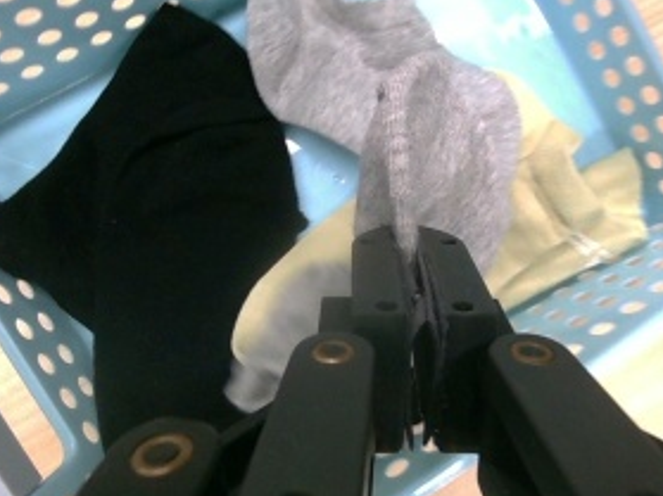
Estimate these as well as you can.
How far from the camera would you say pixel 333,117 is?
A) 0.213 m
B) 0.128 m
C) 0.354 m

A

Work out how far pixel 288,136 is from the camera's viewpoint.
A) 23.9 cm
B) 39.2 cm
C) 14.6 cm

A

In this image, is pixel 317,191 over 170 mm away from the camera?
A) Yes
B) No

A

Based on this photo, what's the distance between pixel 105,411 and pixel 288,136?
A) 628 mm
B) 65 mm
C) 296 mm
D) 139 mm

D

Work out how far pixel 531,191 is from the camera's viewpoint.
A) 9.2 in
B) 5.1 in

A

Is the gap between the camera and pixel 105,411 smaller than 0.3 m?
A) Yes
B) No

A

